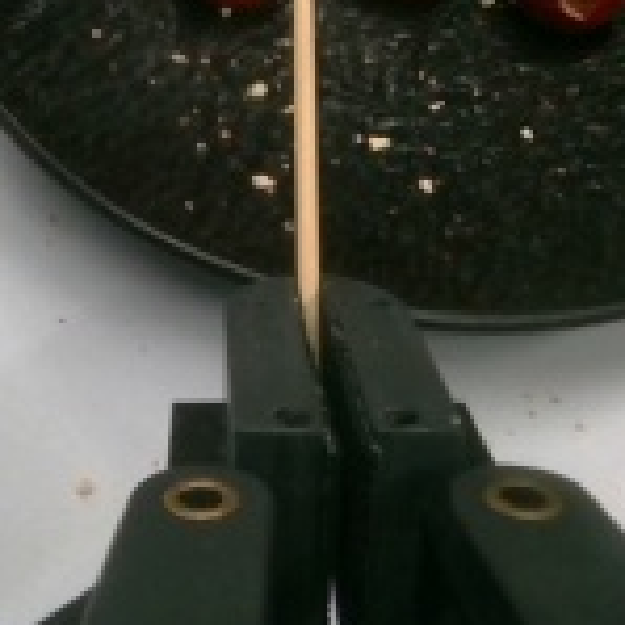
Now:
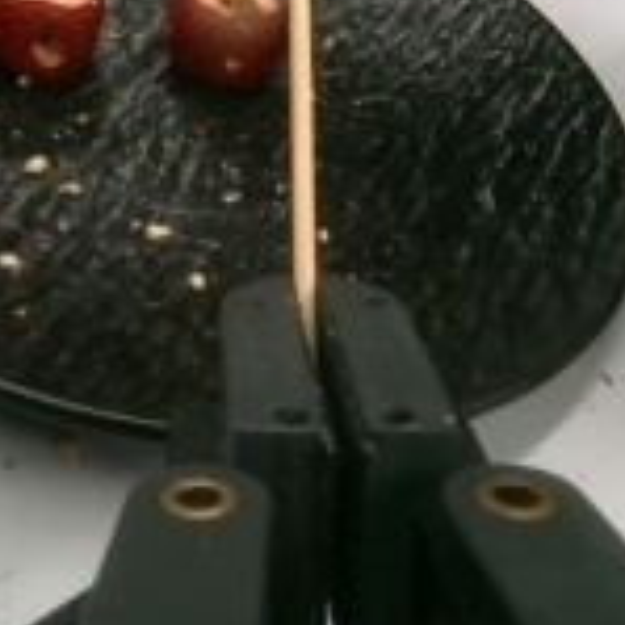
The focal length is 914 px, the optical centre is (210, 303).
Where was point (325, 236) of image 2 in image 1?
[527, 135]
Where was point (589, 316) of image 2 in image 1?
out of view
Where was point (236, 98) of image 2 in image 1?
[421, 9]
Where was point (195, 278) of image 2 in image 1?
[423, 184]
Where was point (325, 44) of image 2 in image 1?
out of view
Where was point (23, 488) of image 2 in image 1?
hidden
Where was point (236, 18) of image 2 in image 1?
out of view
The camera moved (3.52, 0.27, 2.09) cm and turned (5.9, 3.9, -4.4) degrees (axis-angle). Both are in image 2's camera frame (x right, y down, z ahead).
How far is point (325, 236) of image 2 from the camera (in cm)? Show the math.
Match in image 1: (527, 135)
Lens distortion: small
With the camera's turn undone = (527, 135) rotated by (-5.9, -3.9, 4.4) degrees = (463, 255)
Parallax in x = 463 − 325 = 138 px
Pixels from centre = 463 − 210 = 253 px
Depth = (focal length × move right − pixels from centre × move ahead) ÷ parallax = (914 × 3.52 − 253 × 2.09) ÷ 138 = (3217.28 − 528.77) ÷ 138 = 2688.51 ÷ 138 = 19.5 cm
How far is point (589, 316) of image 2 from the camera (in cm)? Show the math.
Match in image 1: out of view, so can't triangulate
Depth by eye ≈ 17.5 cm
